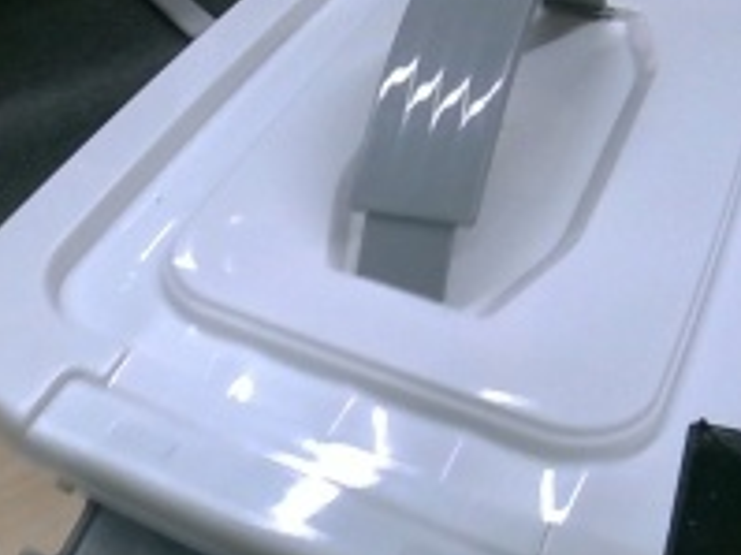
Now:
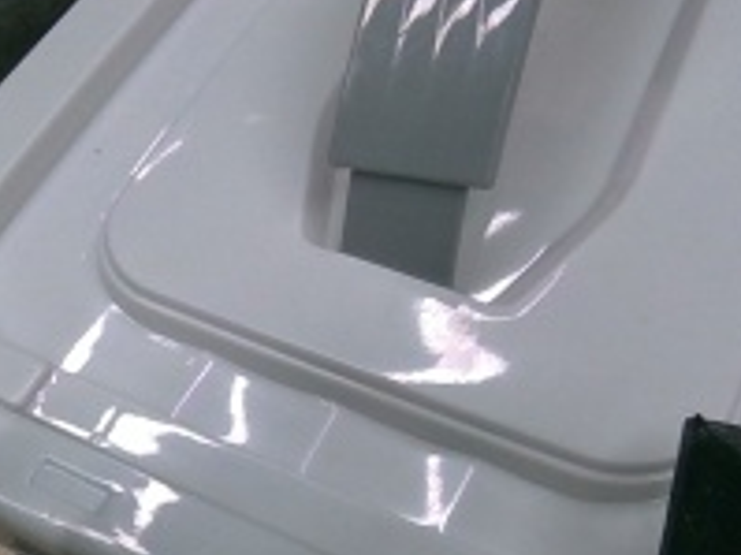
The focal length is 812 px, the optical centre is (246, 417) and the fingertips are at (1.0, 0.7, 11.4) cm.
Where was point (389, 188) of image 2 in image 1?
[396, 227]
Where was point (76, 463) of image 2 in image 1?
[147, 424]
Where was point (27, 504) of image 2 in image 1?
[106, 454]
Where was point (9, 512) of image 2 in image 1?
[90, 459]
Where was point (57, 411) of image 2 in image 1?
[132, 385]
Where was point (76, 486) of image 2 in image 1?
[146, 440]
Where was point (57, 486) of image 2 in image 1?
[131, 440]
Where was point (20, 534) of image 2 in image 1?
[98, 477]
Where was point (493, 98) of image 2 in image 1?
[474, 162]
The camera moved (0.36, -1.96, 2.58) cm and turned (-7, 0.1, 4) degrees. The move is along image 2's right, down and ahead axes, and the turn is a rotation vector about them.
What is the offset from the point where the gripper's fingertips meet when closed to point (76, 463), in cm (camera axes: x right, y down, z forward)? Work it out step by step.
Same point in image 1: (147, 424)
Lens distortion: small
Corrected for the turn = (147, 424) rotated by (7, -0.1, -4) degrees = (142, 331)
Disparity in y = 331 - 463 = -132 px
Pixels from centre = 331 - 417 = -86 px
Depth = (focal length * move down - pixels from centre * move ahead) / disparity = (812 * (-1.96) - (-86) * 2.58) / (-132) = (-1591.52 - (-221.88)) / (-132) = -1369.64 / (-132) = 10.4 cm
Right of the camera = (x - centre x) * depth / focal length = (76 - 246) * 10.4 / 812 = -2.2 cm
Down from the camera = (y - centre y) * depth / focal length = (463 - 417) * 10.4 / 812 = 0.6 cm
From the fingertips = (right, down, depth) - fingertips = (-2.2, 0.6, 10.4) - (1.0, 0.7, 11.4) = (-3.2, -0.1, -1.0) cm
If I closed now, would that point be between the fingertips? maybe
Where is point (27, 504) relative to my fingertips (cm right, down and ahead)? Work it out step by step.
Same point in image 1: (106, 454)
Lens distortion: small
Corrected for the turn = (106, 454) rotated by (7, -0.1, -4) degrees = (104, 364)
Disparity in y = 364 - 504 = -140 px
Pixels from centre = 364 - 417 = -53 px
Depth = (focal length * move down - pixels from centre * move ahead) / disparity = (812 * (-1.96) - (-53) * 2.58) / (-140) = (-1591.52 - (-136.74)) / (-140) = -1454.78 / (-140) = 10.4 cm
Right of the camera = (x - centre x) * depth / focal length = (27 - 246) * 10.4 / 812 = -2.8 cm
Down from the camera = (y - centre y) * depth / focal length = (504 - 417) * 10.4 / 812 = 1.1 cm
From the fingertips = (right, down, depth) - fingertips = (-2.8, 1.1, 10.4) - (1.0, 0.7, 11.4) = (-3.8, 0.4, -1.0) cm
If I closed now, would that point be between the fingertips? maybe
